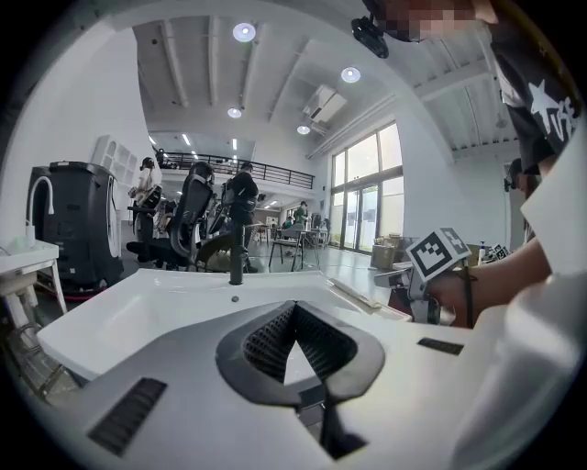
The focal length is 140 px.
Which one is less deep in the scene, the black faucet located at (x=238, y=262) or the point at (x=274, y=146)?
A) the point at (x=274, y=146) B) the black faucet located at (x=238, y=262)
B
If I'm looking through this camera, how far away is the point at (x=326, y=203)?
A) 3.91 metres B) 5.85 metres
B
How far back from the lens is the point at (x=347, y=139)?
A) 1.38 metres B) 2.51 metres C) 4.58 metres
C
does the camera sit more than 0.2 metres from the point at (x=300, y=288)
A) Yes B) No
A
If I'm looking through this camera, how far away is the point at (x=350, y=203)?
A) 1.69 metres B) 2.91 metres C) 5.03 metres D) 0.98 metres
C
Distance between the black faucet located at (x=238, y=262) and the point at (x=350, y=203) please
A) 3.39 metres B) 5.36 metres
B
